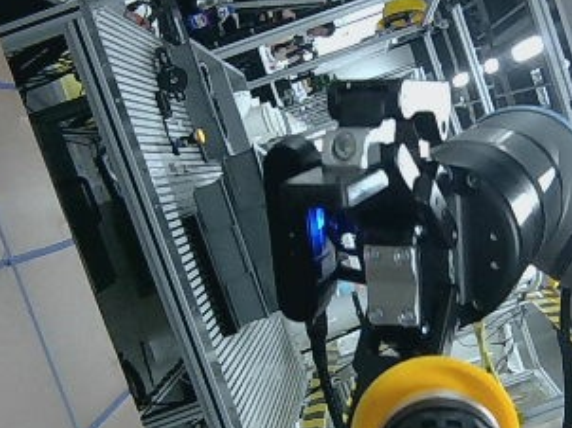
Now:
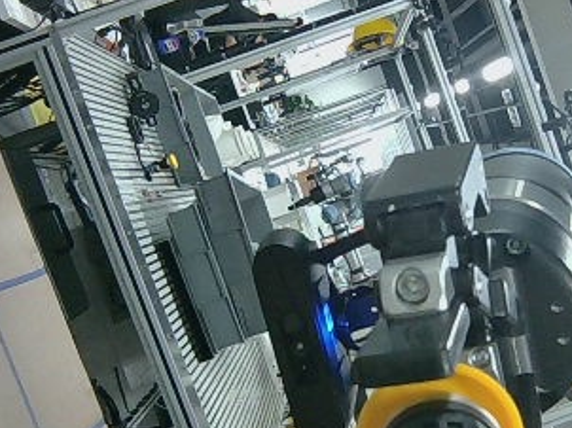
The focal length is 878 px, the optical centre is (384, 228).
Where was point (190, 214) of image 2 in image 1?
[216, 190]
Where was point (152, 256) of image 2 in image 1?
[179, 230]
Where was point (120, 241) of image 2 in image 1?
[147, 216]
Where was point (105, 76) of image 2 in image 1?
[133, 50]
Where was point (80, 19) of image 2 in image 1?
out of view
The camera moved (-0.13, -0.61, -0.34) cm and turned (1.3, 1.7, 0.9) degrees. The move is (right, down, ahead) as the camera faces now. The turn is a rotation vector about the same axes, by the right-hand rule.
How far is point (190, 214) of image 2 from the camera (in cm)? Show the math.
Same point in image 1: (216, 190)
Lens distortion: small
With the camera's turn undone = (216, 190) rotated by (-1.3, -1.7, -0.9) degrees = (189, 213)
Disparity in x = 189 - 190 = -1 px, too small to triangulate
Estimated depth: about 211.5 cm
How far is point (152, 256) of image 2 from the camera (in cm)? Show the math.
Same point in image 1: (179, 230)
Lens distortion: small
With the camera's turn undone = (179, 230) rotated by (-1.3, -1.7, -0.9) degrees = (151, 253)
Disparity in y = 253 - 256 = -3 px, too small to triangulate
Estimated depth: about 195.9 cm
